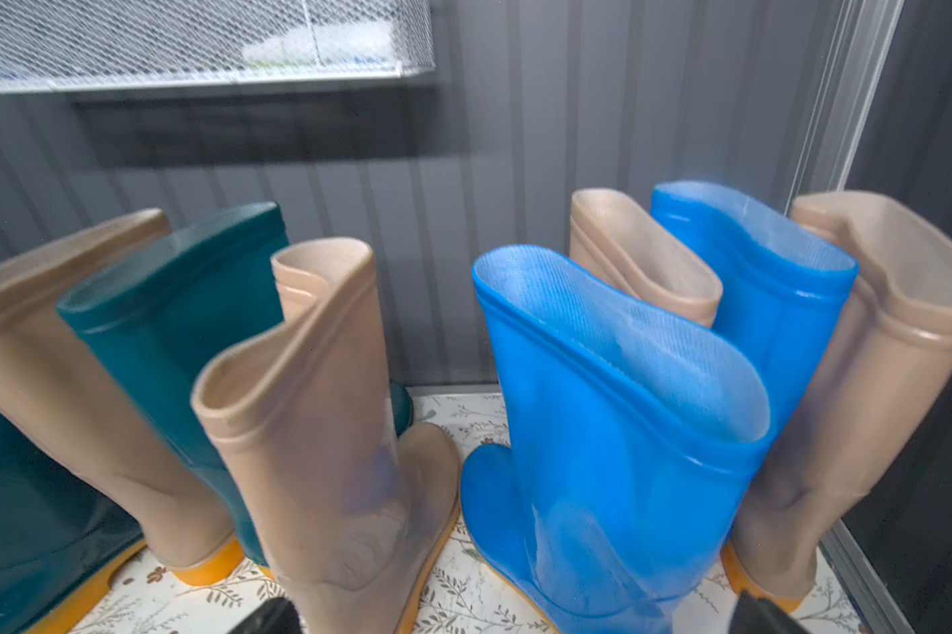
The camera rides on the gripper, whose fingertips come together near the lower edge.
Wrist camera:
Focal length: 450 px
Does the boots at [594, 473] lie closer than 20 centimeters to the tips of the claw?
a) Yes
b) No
a
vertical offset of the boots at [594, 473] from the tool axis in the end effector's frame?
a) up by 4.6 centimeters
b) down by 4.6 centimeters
b
